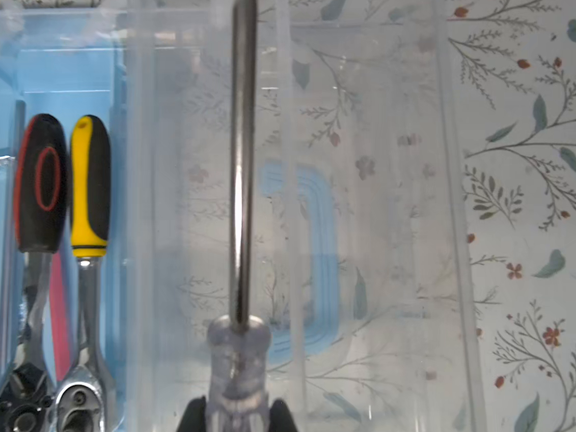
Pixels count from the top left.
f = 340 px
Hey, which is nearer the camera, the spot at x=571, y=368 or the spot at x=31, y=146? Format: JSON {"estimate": "spot at x=31, y=146"}
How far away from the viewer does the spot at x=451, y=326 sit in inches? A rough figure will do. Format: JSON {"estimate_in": 11}
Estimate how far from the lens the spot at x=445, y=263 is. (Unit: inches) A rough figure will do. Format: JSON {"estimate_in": 11}
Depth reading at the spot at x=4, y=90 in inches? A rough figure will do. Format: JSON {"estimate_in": 9}
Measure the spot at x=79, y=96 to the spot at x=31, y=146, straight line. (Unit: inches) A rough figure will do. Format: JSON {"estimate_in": 4}
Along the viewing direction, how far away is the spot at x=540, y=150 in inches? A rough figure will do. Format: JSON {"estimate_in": 12}
